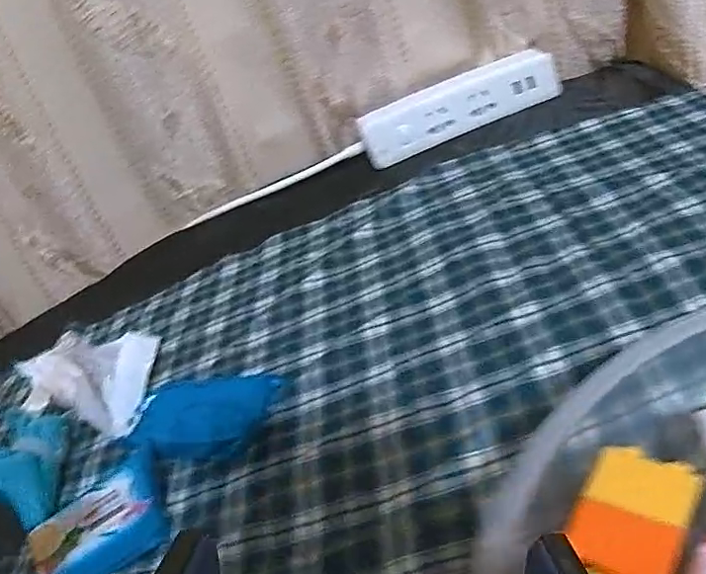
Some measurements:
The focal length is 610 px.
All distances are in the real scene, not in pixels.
[INFO] Euclidean distance pixel (669, 131) to pixel (89, 11): 463 mm
[INFO] pixel (89, 11) depth estimate: 444 mm
[INFO] pixel (611, 166)/pixel (77, 251) closer to camera: pixel (611, 166)
[INFO] 3D distance between pixel (324, 392) and pixel (32, 525): 189 mm
